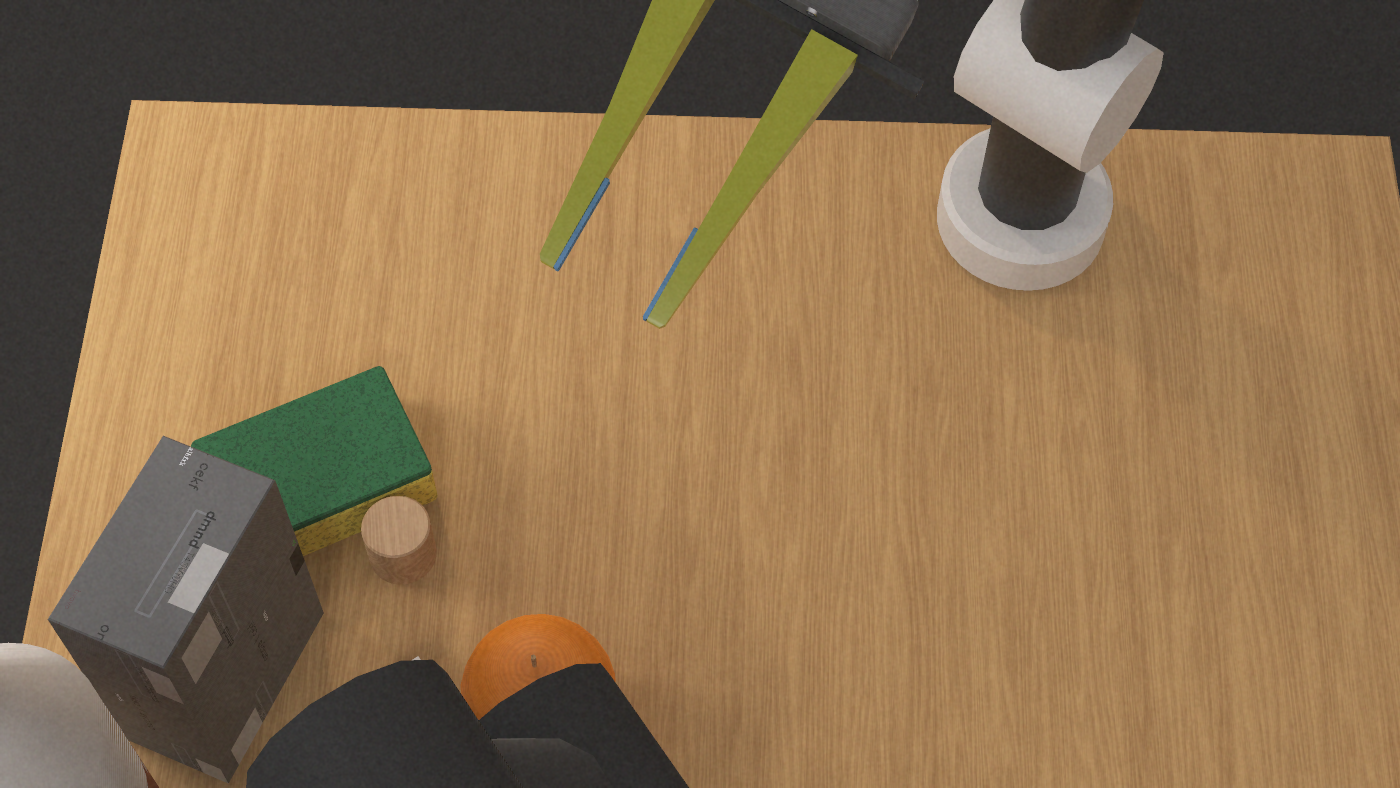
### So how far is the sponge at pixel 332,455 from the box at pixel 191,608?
185 mm or so.

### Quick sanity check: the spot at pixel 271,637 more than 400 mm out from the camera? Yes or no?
Yes.

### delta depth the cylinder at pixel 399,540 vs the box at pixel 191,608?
The cylinder at pixel 399,540 is farther by 149 mm.

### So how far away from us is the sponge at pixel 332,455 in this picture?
The depth is 1111 mm.

